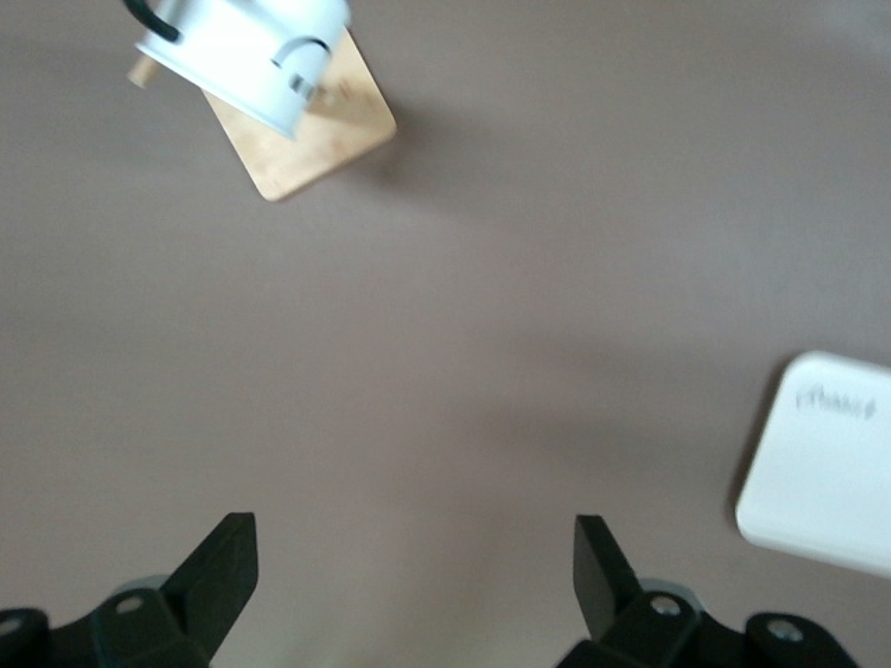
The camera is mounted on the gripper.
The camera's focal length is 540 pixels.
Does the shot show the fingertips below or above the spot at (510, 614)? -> above
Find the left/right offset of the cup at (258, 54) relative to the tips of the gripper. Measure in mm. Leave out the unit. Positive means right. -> -94
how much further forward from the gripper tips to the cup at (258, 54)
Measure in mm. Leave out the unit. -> 144
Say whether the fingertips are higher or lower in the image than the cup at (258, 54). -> lower
